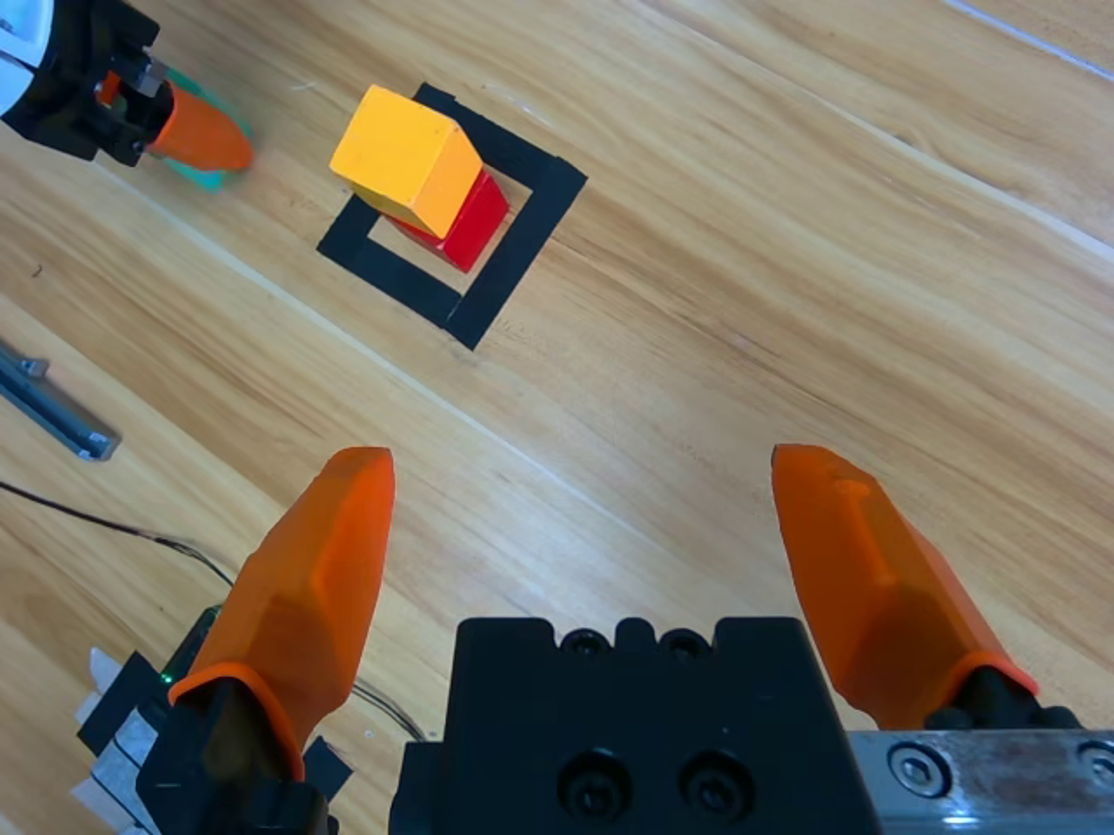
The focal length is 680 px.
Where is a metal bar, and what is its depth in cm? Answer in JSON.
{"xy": [53, 413], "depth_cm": 35.8}
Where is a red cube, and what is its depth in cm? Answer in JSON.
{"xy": [474, 216], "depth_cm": 30.8}
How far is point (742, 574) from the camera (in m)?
0.31
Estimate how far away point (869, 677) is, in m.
0.11
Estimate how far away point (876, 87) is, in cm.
31.4
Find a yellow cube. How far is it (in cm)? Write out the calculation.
Position in the image: (402, 157)
Edge pixels: (347, 130), (469, 193)
Span in the image = √((469 - 347)² + (193 - 130)²) = 137 px
Actual span ≈ 5.4 cm
Depth = focal length × actual span / span in the image = 680 × 5.4 / 137 = 26.8 cm
